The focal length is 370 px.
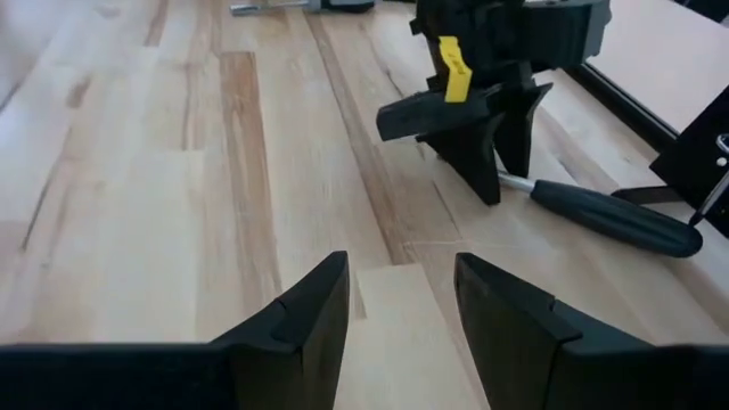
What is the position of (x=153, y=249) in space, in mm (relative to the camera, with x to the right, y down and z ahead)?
(-123, 24, 209)

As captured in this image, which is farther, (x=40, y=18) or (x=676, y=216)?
(x=40, y=18)

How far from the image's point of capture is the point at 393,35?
484 mm

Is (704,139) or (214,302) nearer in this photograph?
(214,302)

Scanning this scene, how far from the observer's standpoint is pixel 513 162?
313 mm

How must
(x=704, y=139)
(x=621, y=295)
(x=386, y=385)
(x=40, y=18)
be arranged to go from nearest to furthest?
(x=386, y=385), (x=621, y=295), (x=704, y=139), (x=40, y=18)

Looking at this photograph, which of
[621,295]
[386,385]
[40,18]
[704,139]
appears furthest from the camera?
[40,18]

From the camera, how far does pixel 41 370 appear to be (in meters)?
0.035

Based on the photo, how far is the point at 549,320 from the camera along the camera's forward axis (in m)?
0.066

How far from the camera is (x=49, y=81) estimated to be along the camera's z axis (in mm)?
295

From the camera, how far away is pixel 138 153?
0.848 feet

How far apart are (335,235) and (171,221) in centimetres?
10.1

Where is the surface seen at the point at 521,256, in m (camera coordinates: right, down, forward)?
(0.105, 0.034, 0.256)

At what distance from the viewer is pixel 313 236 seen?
23.6 cm

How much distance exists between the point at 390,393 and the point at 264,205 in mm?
139

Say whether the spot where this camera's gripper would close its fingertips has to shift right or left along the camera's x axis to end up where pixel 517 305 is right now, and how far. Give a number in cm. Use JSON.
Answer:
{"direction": "right", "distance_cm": 1.8}

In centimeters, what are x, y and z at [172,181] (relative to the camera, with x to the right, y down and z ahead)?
(-13.2, -1.7, 24.6)

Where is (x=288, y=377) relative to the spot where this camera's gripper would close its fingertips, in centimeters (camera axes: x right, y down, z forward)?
(-2.2, 0.6, -5.6)

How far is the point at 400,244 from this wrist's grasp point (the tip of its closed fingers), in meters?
0.135

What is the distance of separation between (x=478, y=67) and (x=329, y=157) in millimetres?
127

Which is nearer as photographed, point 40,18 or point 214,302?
point 214,302

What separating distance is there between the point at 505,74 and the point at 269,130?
186mm

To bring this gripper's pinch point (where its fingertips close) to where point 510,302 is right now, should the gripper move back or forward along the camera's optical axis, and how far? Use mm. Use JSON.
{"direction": "back", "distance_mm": 36}

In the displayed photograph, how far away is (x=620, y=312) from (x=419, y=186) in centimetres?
15.8

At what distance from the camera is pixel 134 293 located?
19.0 cm

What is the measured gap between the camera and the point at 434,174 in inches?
11.83

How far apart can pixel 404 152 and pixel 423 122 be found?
0.280ft
